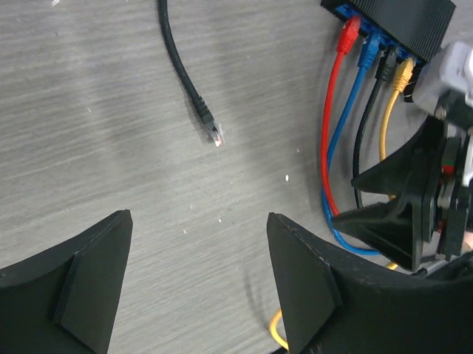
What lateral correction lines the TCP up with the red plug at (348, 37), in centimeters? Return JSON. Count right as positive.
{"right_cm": 13.8}

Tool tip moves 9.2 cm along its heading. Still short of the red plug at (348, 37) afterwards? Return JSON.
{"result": true}

